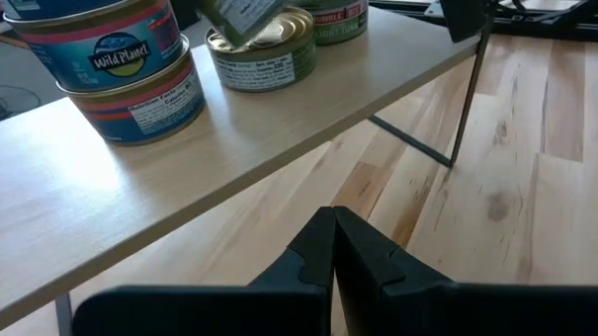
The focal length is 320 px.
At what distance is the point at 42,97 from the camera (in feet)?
8.240

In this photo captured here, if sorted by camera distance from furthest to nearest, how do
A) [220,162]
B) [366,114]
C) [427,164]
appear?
[427,164]
[366,114]
[220,162]

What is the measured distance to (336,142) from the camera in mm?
413

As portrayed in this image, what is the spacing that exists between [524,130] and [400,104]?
0.155 metres

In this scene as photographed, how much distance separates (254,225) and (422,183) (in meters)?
0.186

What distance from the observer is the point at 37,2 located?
15.6 centimetres

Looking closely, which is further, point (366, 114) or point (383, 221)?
point (383, 221)

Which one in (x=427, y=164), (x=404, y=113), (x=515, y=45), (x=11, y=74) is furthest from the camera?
(x=11, y=74)

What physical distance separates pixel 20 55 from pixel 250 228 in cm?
411.5

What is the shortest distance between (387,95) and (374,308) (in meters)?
0.185

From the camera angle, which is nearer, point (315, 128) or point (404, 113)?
point (315, 128)

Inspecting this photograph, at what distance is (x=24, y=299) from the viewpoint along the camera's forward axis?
0.480ft

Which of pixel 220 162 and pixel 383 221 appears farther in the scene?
pixel 383 221

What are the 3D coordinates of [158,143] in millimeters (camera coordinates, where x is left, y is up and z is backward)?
(93, 16, -214)

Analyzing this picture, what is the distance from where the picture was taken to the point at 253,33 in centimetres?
21.1

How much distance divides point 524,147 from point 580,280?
0.160m

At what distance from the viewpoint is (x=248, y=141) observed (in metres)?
0.203

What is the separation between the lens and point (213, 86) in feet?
0.847

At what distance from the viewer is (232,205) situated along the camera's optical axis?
1.185 ft

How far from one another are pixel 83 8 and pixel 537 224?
1.240 ft

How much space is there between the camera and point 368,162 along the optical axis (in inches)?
14.90

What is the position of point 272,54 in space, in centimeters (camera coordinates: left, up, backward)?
(1.9, 8.0, -22.5)

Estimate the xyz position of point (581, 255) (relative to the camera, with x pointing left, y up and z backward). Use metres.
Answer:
(-0.241, -0.074, -0.264)
